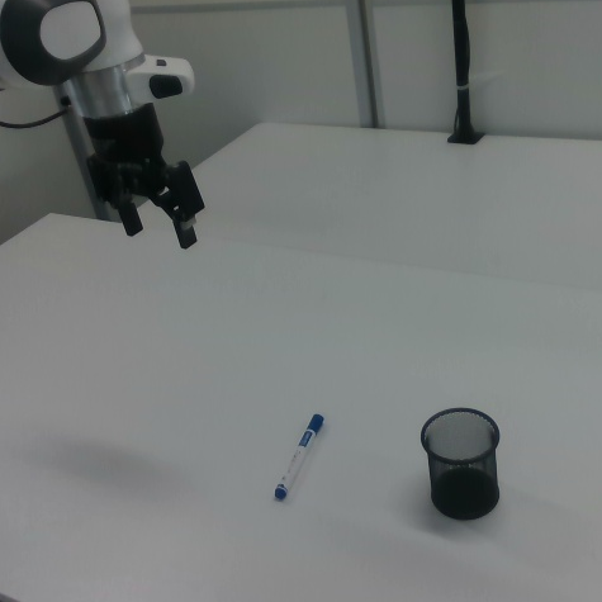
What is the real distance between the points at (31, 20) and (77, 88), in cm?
11.9
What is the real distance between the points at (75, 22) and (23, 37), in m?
0.053
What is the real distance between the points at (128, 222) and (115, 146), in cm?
13.5
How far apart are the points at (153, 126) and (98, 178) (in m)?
0.119
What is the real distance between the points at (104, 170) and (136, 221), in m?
0.074
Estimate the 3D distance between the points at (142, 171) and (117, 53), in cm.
13.4
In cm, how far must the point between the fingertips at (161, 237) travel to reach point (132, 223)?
4.5
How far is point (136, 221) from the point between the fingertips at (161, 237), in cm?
4.5
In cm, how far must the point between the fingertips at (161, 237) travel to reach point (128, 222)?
4.7
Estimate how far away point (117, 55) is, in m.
0.775
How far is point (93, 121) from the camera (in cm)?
83.3
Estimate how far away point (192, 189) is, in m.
0.855
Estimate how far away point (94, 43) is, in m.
0.725
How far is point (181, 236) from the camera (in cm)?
88.7
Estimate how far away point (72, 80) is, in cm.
78.2
